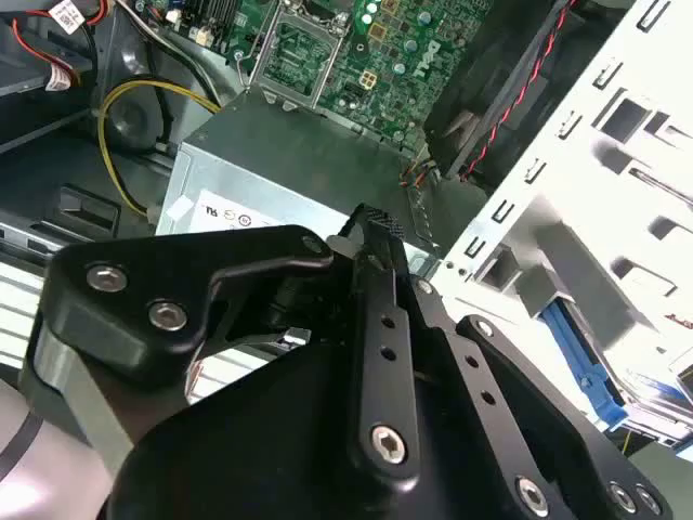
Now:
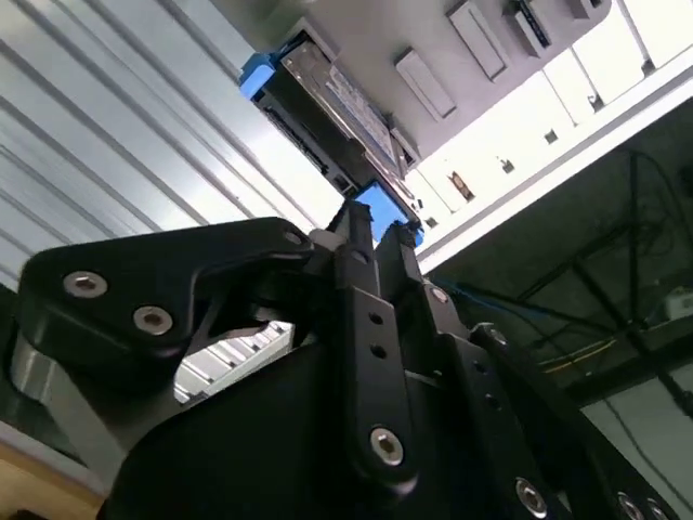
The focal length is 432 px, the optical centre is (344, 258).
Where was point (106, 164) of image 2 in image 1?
hidden
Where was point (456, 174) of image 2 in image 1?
[677, 316]
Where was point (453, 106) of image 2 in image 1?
[672, 287]
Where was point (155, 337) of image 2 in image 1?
on the gripper
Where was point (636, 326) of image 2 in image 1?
out of view
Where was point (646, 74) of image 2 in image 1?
out of view
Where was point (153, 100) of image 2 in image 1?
hidden
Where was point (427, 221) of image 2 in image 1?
[657, 350]
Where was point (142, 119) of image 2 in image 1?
hidden
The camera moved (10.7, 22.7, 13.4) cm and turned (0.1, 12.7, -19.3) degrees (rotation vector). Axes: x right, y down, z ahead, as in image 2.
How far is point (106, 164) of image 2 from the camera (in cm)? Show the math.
In image 1: hidden, so can't triangulate
Depth by eye ≈ 37.3 cm
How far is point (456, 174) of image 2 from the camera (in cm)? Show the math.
In image 1: (677, 316)
Lens distortion: small
With the camera's turn undone = (677, 316) rotated by (-0.1, -12.7, 19.3) degrees = (515, 389)
Disparity in y = 389 - 174 = 215 px
Pixels from centre = 389 - 258 = 131 px
Depth = (focal length · move down - pixels from centre · move ahead) / disparity = (432 · 22.7 - 131 · 13.4) / 215 = (9806.4 - 1755.4) / 215 = 8051 / 215 = 37.4 cm
